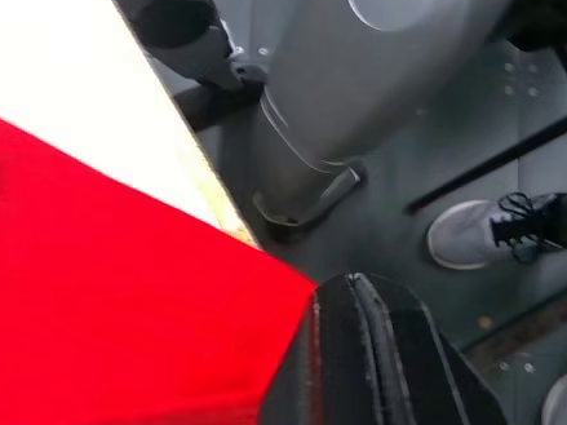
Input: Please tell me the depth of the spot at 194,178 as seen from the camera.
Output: Estimated at 131 millimetres.
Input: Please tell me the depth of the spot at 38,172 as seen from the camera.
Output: Estimated at 136 millimetres.
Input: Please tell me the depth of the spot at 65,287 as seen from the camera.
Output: Estimated at 126 millimetres.
